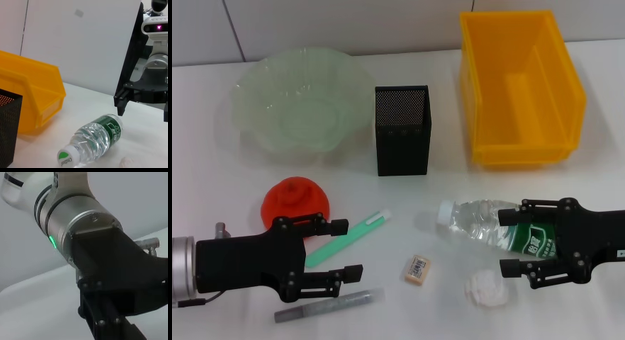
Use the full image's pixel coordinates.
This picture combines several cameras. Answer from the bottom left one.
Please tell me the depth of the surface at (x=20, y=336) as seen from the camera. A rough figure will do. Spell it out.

six hundred ninety-one millimetres

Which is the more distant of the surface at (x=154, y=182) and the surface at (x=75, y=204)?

the surface at (x=154, y=182)

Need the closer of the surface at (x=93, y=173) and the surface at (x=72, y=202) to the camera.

the surface at (x=72, y=202)

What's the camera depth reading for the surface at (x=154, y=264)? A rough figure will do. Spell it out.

four hundred nine millimetres

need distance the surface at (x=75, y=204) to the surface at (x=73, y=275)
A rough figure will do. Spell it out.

three hundred seventy-three millimetres

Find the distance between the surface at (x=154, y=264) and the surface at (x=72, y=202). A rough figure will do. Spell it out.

one hundred sixteen millimetres

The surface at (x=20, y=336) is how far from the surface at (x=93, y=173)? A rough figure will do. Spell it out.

three hundred forty-three millimetres

